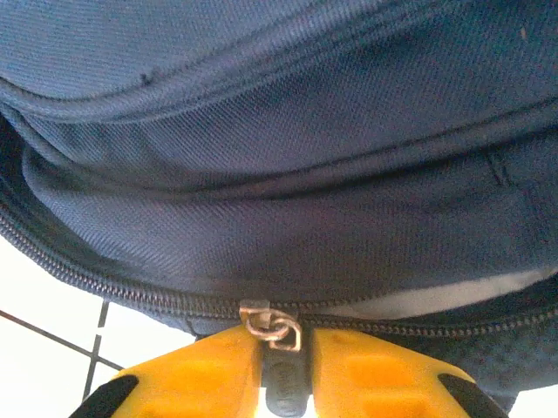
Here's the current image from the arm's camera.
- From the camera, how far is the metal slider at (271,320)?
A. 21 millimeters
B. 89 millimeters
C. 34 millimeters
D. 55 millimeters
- B
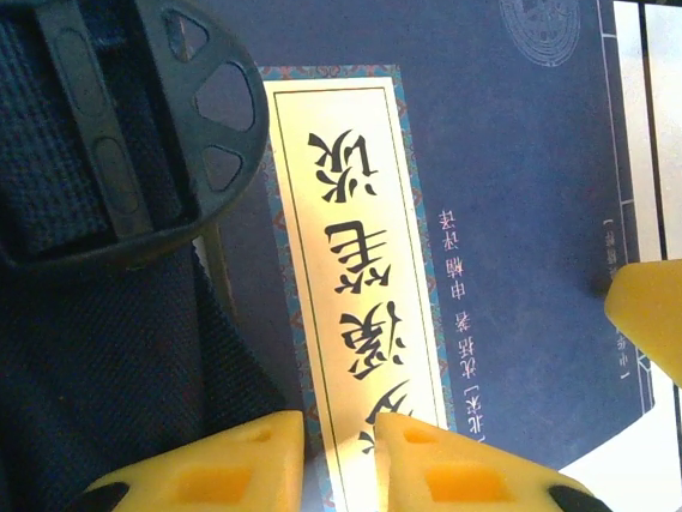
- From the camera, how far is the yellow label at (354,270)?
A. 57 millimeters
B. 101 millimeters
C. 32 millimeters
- B
